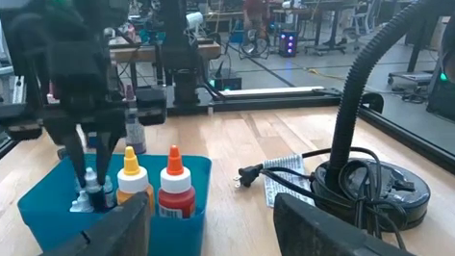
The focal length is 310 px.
- fingertips to the red-capped bottle at (176, 192): 161 mm
